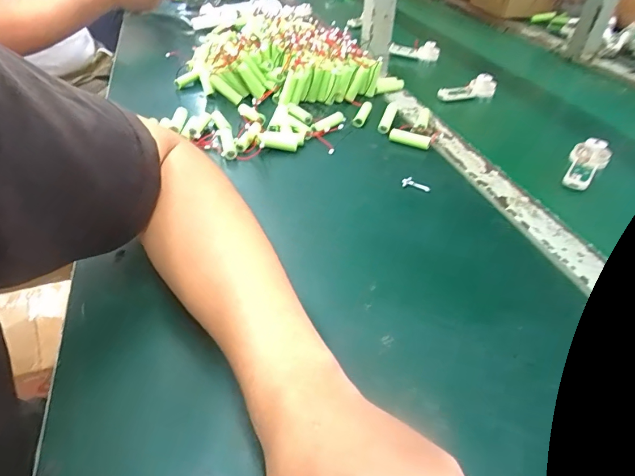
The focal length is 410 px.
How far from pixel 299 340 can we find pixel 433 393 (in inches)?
3.97

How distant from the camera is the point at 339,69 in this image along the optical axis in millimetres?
567

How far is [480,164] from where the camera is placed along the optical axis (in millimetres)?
484

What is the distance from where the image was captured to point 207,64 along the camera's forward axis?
1.905 feet

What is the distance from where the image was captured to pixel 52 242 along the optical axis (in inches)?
9.76

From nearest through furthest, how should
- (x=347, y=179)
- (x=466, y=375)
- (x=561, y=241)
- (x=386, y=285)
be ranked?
(x=466, y=375), (x=386, y=285), (x=561, y=241), (x=347, y=179)

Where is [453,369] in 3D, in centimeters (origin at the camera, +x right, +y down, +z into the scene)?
(9.4, 9.1, 28.2)

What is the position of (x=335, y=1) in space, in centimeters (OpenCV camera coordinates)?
(5.6, -72.0, 124.1)

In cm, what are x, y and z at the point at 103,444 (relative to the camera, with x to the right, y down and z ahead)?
(-12.6, 12.2, 23.9)

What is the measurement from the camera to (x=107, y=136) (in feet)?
0.847

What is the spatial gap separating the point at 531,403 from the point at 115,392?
0.270m

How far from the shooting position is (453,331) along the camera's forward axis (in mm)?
305

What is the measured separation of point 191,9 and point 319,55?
61.0 centimetres

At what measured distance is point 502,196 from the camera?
43.3cm

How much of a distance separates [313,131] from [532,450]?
39.6 centimetres

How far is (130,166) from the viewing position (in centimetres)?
27.1

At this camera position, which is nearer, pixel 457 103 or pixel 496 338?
pixel 496 338

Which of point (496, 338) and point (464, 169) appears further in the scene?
point (464, 169)

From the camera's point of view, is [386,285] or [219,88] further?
[219,88]

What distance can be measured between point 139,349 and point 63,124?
15.3 cm

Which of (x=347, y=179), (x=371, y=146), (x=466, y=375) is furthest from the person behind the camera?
(x=371, y=146)

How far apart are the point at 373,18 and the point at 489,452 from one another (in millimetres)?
621

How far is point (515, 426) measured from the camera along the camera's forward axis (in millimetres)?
252
